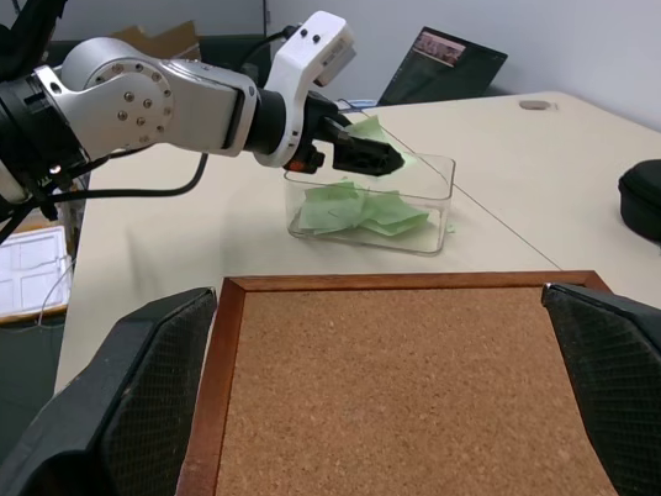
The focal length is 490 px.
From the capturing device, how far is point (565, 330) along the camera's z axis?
9.5cm

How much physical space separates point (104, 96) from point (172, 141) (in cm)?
5.3

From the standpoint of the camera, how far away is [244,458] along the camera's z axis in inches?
9.41

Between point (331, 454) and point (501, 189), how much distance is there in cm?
38.1

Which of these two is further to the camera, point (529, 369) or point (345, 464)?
point (529, 369)

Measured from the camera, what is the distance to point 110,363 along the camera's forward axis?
6.7 cm

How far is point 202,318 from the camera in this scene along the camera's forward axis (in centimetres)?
9.4

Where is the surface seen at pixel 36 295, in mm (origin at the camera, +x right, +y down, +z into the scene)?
(-889, 144, 1454)

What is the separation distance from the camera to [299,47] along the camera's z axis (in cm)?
34.5

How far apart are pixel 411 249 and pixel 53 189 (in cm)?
27.0

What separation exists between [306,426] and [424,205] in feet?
0.76

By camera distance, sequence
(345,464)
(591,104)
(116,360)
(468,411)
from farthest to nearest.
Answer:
(591,104), (468,411), (345,464), (116,360)

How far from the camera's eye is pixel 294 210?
0.44 metres

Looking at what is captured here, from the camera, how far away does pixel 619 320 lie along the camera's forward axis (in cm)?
7.7

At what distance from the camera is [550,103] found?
31.68 inches

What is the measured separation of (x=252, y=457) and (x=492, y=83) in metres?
1.00

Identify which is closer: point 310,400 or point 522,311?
point 310,400

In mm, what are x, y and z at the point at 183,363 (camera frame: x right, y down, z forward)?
(-25, 20, 82)

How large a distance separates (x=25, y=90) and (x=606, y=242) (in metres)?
0.46

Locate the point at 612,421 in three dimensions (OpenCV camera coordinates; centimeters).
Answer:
(4.6, 2.8, 7.7)

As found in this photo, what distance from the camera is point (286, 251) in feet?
1.36

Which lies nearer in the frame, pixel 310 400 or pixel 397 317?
pixel 310 400

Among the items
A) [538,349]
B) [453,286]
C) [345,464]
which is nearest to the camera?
[345,464]
